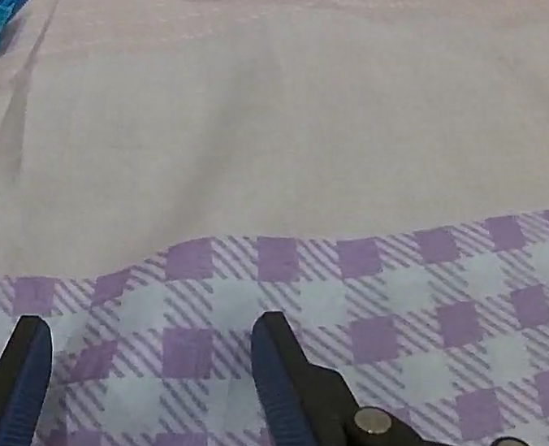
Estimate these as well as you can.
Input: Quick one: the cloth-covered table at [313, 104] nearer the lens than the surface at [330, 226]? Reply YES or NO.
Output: NO
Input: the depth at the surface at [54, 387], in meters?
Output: The depth is 0.111 m.
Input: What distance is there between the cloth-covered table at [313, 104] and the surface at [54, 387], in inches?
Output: Estimated: 5.2 in.
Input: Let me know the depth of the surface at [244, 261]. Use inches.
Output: The camera is 5.3 in from the surface at [244, 261].
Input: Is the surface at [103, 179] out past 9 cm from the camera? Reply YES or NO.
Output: YES
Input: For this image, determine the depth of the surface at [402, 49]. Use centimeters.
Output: Somewhere near 21.0 cm.
